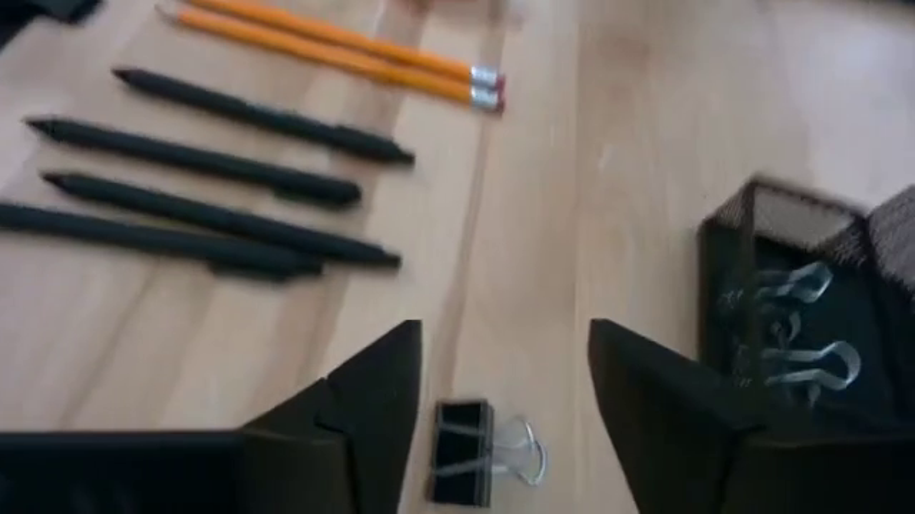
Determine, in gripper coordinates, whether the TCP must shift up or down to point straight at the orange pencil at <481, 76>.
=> up
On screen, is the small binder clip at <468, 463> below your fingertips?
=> yes
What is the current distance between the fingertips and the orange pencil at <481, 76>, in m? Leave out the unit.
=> 0.179
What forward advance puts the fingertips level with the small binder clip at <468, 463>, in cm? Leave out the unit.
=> 1.9
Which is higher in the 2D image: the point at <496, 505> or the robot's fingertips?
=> the robot's fingertips
